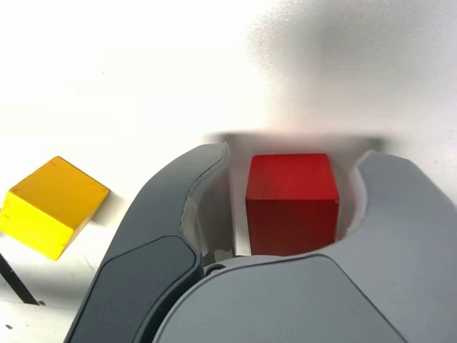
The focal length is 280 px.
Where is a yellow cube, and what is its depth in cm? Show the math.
Pixel: (48, 207)
Edge pixels: (24, 243), (75, 167)
Span in pixels = sqrt((75 - 24)**2 + (243 - 167)**2) = 92 px
Physical span ~ 5.5 cm
Depth = focal length * physical span / span in pixels = 280 * 5.5 / 92 = 16.7 cm
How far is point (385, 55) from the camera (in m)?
0.12
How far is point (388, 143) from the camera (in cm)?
14.0
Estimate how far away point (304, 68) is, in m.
0.13
